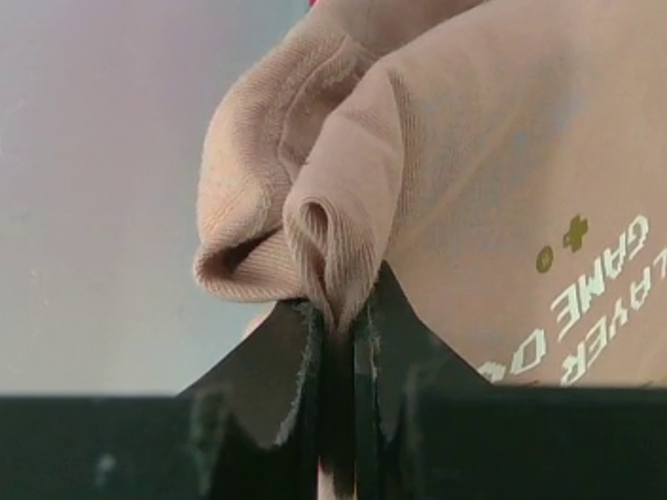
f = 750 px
* **pale pink t-shirt (x, y):** column 552, row 120
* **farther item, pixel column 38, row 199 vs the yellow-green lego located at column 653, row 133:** no yellow-green lego visible
* **depth to pixel column 160, row 46:** 17.7 in
